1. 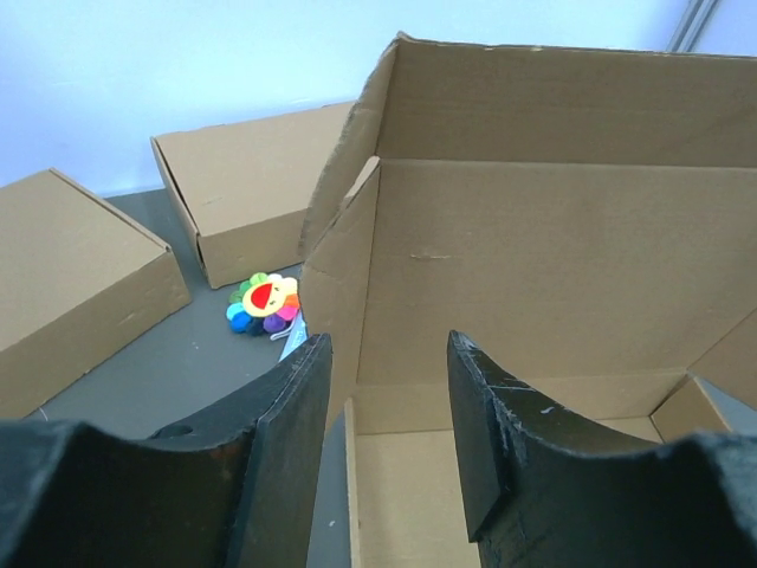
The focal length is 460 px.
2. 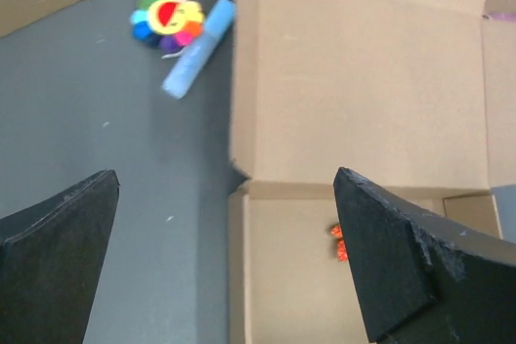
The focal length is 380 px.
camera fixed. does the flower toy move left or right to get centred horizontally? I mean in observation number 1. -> right
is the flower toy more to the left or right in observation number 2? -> left
